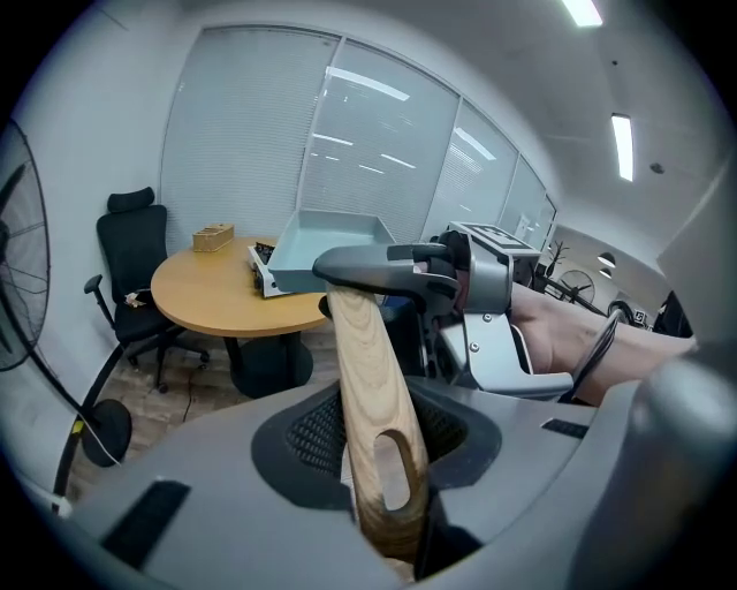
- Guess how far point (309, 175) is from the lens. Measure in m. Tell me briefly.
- The camera is separated from point (309, 175) by 0.988 meters.
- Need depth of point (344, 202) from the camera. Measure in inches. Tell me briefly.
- Point (344, 202) is at a depth of 45.2 inches.
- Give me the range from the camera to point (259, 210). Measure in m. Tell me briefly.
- The distance between the lens and point (259, 210) is 0.983 meters.
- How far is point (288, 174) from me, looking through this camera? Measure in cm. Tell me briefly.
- Looking through the camera, point (288, 174) is about 94.0 centimeters away.
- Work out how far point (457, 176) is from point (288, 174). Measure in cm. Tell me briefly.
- The distance from point (457, 176) to point (288, 174) is 137.1 centimeters.
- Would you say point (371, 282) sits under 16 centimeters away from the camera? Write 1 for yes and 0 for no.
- 1
